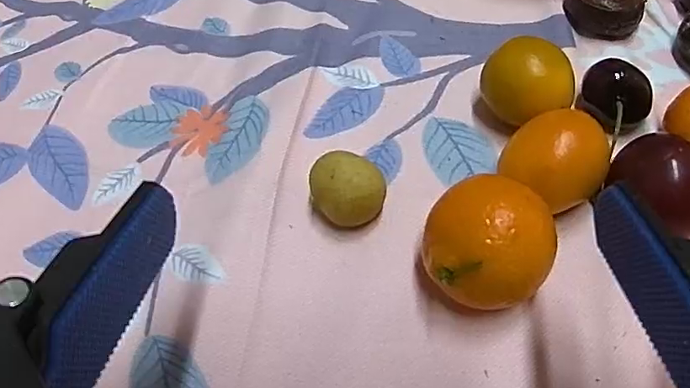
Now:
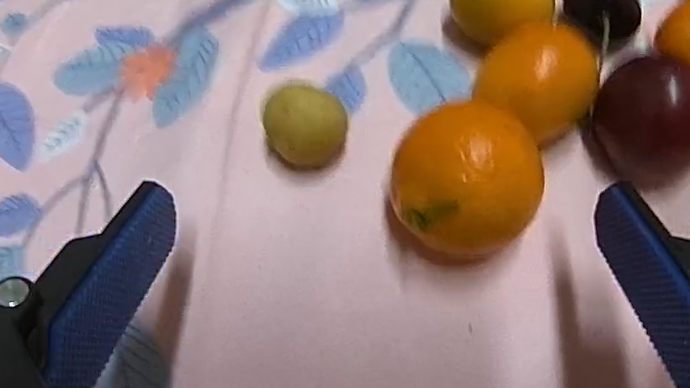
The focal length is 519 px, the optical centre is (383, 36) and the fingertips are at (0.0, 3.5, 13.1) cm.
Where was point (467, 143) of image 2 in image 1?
[492, 211]
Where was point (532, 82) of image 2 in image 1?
[551, 160]
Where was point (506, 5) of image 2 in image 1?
[531, 90]
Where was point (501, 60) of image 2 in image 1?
[525, 139]
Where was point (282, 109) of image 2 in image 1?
[328, 175]
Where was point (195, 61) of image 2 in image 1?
[246, 125]
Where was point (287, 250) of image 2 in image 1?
[326, 298]
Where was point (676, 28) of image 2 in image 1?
[683, 110]
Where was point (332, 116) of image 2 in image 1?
[373, 183]
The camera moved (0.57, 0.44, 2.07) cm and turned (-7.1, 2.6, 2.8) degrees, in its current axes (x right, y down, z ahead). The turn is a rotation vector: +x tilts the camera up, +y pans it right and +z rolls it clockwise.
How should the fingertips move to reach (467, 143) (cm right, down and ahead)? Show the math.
Match in image 1: (492, 211)
Lens distortion: small
Without the rotation = (492, 211) rotated by (7.1, -2.6, -2.8) degrees = (471, 136)
Disparity in y = 136 - 143 = -7 px, too small to triangulate
Depth by eye ≈ 11.9 cm
Right of the camera = (x - centre x) × depth / focal length = (467 - 383) × 11.9 / 519 = 1.9 cm
Down from the camera = (y - centre y) × depth / focal length = (143 - 36) × 11.9 / 519 = 2.5 cm
Offset = (right, down, depth) - fingertips = (1.9, 2.5, 11.9) - (0.0, 3.5, 13.1) = (1.9, -1.0, -1.2) cm
Would closing now pinch that exact spot? maybe
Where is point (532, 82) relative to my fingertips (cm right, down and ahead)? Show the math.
Match in image 1: (551, 160)
Lens distortion: small
Without the rotation = (551, 160) rotated by (7.1, -2.6, -2.8) degrees = (526, 85)
Disparity in x = 526 - 532 = -6 px, too small to triangulate
Depth by eye ≈ 13.9 cm
Right of the camera = (x - centre x) × depth / focal length = (532 - 383) × 13.9 / 519 = 4.0 cm
Down from the camera = (y - centre y) × depth / focal length = (82 - 36) × 13.9 / 519 = 1.2 cm
Offset = (right, down, depth) - fingertips = (4.0, 1.2, 13.9) - (0.0, 3.5, 13.1) = (4.0, -2.3, 0.8) cm
Would closing now pinch that exact spot? no
